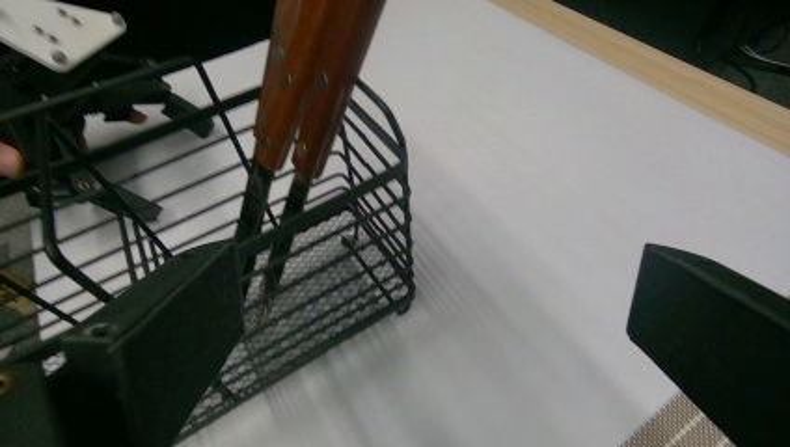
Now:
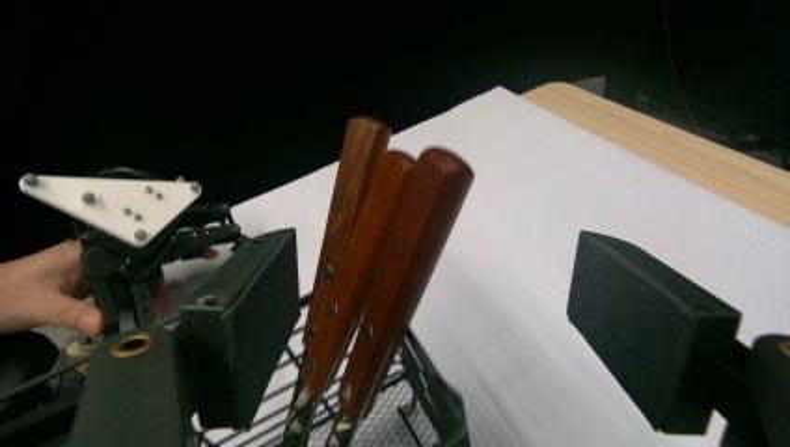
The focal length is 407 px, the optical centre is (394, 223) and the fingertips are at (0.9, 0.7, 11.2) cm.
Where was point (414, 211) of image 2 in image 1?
out of view
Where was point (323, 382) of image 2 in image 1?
[276, 160]
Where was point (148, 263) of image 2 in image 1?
[68, 106]
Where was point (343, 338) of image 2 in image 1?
[296, 106]
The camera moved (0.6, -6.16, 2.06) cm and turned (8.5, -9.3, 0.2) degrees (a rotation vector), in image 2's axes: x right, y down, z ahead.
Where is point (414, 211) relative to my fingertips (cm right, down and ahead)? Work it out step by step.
Match in image 1: out of view, so can't triangulate
Estimated depth ≈ 11.4 cm
Right of the camera = (x − centre x) × depth / focal length = (414 − 394) × 11.4 / 407 = 0.6 cm
Down from the camera = (y − centre y) × depth / focal length = (211 − 223) × 11.4 / 407 = -0.3 cm
From the fingertips = (right, down, depth) − fingertips = (0.6, -0.3, 11.4) − (0.9, 0.7, 11.2) = (-0.3, -1.0, 0.2) cm
Is that point where the fingertips would close? yes
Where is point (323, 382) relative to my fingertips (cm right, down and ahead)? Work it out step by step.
Match in image 1: (276, 160)
Lens distortion: small
With the camera's turn undone = (276, 160) rotated by (-8.5, 9.3, -0.2) degrees = (346, 222)
Shift in y = 222 − 382 = -160 px
Pixels from centre = 222 − 223 = -1 px
Depth = (focal length × move down − pixels from centre × move ahead) / shift = (407 × (-6.16) − (-1) × 2.06) / (-160) = (-2507.12 − (-2.06)) / (-160) = -2505.06 / (-160) = 15.7 cm
Right of the camera = (x − centre x) × depth / focal length = (323 − 394) × 15.7 / 407 = -2.7 cm
Down from the camera = (y − centre y) × depth / focal length = (382 − 223) × 15.7 / 407 = 6.1 cm
From the fingertips = (right, down, depth) − fingertips = (-2.7, 6.1, 15.7) − (0.9, 0.7, 11.2) = (-3.6, 5.4, 4.5) cm
Is that point where the fingertips would close? no
